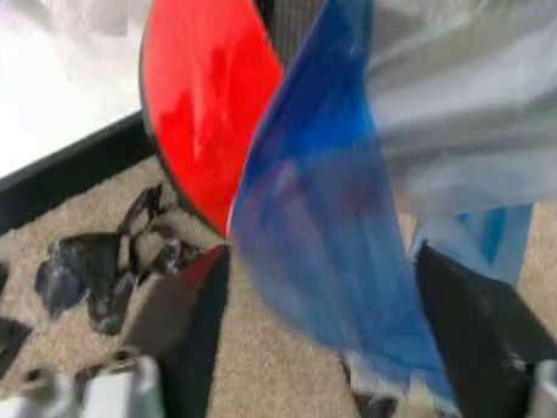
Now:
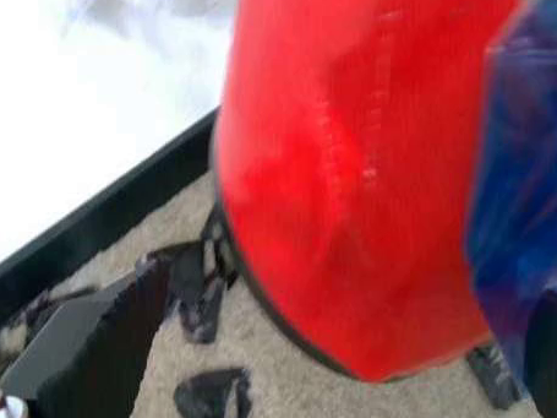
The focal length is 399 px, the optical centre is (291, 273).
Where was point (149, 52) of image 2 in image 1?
[76, 47]
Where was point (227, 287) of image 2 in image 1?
[137, 283]
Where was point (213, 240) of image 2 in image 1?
[130, 236]
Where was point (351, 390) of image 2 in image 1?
[242, 395]
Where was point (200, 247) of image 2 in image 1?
[116, 240]
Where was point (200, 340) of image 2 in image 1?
[105, 330]
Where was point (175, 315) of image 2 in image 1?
[84, 304]
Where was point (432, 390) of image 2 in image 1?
[313, 404]
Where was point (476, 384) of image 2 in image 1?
[352, 402]
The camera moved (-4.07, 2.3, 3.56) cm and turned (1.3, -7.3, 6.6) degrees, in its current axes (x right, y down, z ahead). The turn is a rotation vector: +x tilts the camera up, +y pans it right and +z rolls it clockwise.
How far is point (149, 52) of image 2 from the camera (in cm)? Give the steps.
Match in image 1: (76, 47)
Lens distortion: small, but non-square pixels can throw off triangulation
Depth ~ 36.4 cm
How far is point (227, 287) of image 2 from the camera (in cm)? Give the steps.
Match in image 1: (137, 283)
Lens distortion: small
Without the rotation = (137, 283) rotated by (-1.3, 7.3, -6.6) degrees = (195, 306)
Disparity in x = 195 - 227 = -32 px
Pixels from centre = 195 - 291 = -96 px
Depth = (focal length * move right - pixels from centre * move ahead) / disparity = (399 * (-4.07) - (-96) * 3.56) / (-32) = (-1623.93 - (-341.76)) / (-32) = -1282.17 / (-32) = 40.1 cm
